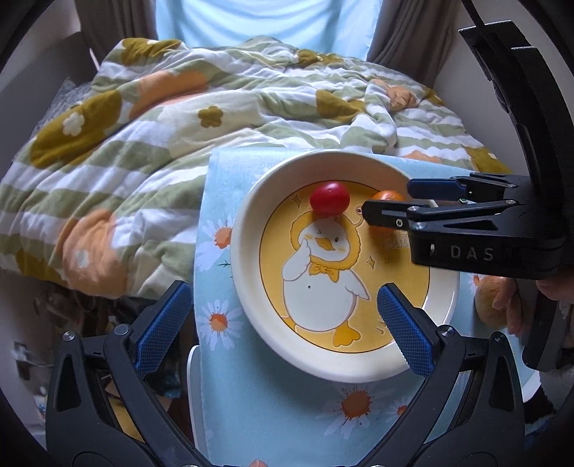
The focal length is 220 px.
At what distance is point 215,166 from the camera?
228 millimetres

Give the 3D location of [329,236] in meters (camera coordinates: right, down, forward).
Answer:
(0.038, 0.015, 0.191)

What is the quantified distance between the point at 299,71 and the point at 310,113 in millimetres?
377

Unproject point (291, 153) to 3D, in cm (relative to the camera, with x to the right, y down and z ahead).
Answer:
(0.6, -7.7, 25.1)

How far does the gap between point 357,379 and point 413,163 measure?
10.90 inches

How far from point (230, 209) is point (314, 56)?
0.992 meters

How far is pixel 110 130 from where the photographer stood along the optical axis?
17.62 inches

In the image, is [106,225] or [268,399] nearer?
[268,399]

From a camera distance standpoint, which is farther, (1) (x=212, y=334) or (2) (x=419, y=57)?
(2) (x=419, y=57)

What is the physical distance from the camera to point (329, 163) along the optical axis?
20.8 cm

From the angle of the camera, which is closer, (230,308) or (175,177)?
(230,308)

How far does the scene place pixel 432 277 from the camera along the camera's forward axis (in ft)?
0.566

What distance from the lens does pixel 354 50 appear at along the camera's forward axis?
42.78 inches

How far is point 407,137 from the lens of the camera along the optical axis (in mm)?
617

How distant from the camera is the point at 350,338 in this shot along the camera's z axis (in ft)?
0.487

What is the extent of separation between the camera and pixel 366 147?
1.396 ft

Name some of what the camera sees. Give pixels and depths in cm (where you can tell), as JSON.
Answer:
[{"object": "white plate", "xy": [251, 223], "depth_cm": 16.8}, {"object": "mandarin", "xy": [387, 197]}]

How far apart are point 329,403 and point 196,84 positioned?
2.565ft
